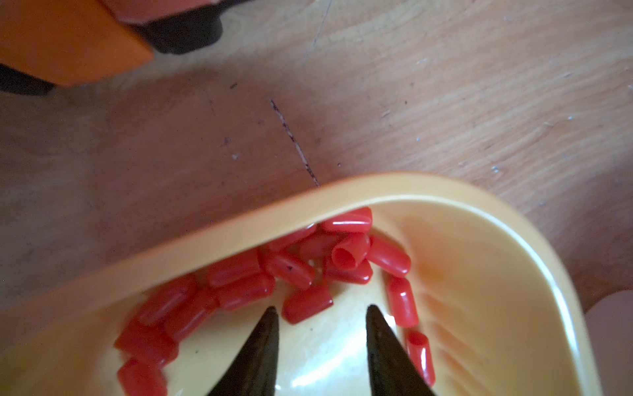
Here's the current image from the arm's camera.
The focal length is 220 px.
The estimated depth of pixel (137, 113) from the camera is 0.095 m.
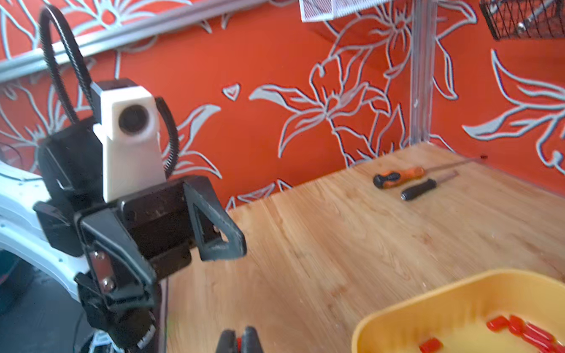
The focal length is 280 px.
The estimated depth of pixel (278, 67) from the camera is 0.682 m.
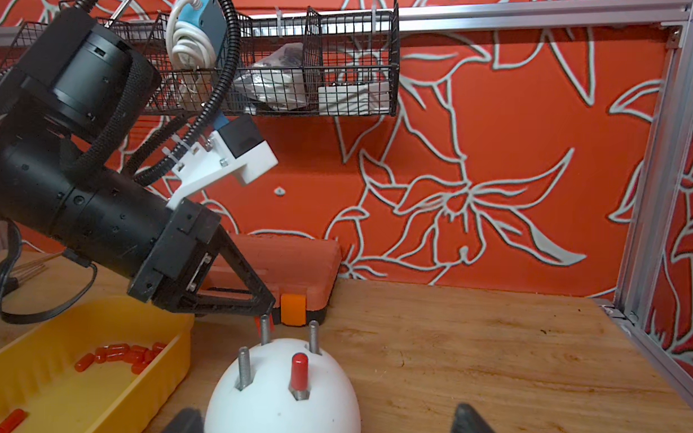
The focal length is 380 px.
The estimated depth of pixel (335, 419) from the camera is 0.273 m.
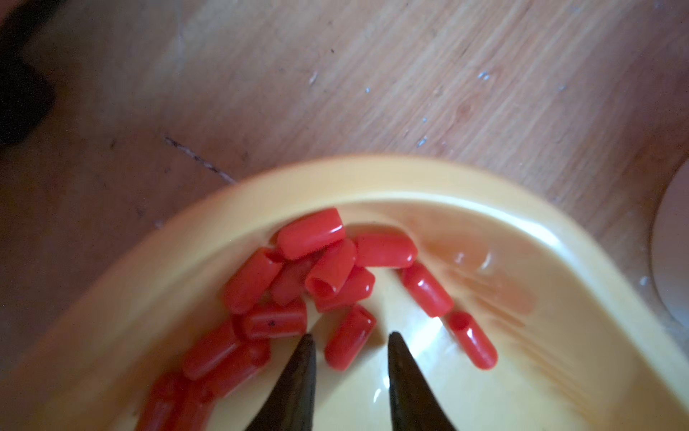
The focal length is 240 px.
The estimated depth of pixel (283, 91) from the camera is 0.089 m.
